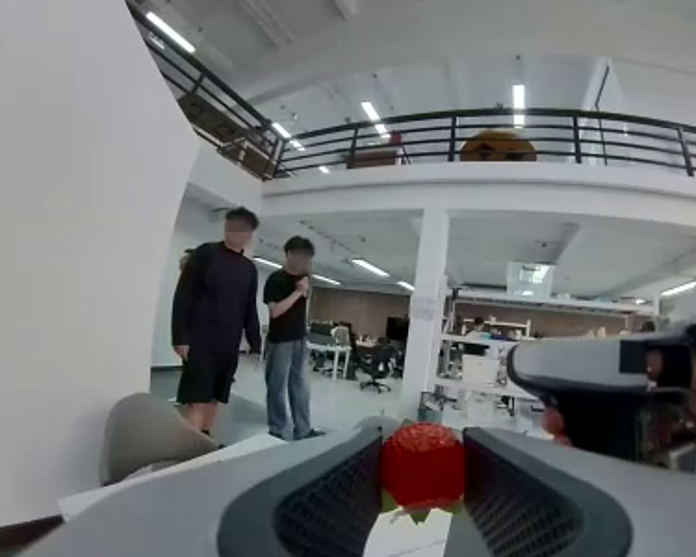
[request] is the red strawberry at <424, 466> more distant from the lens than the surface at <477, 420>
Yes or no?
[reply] No.
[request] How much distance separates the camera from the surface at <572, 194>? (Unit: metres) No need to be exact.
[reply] Approximately 1.93 m.
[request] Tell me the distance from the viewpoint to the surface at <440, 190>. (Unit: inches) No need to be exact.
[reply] Approximately 101 in.
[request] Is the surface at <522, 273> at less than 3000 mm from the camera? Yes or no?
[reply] Yes.
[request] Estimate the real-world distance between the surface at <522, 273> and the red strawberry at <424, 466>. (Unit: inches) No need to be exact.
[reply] Approximately 102 in.
